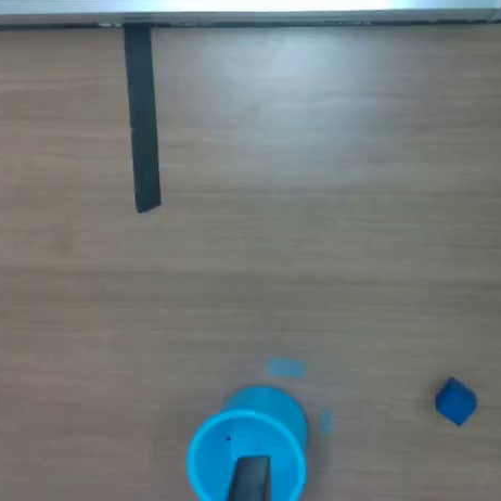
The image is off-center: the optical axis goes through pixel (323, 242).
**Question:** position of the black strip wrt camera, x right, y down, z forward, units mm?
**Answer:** -155, -108, 576

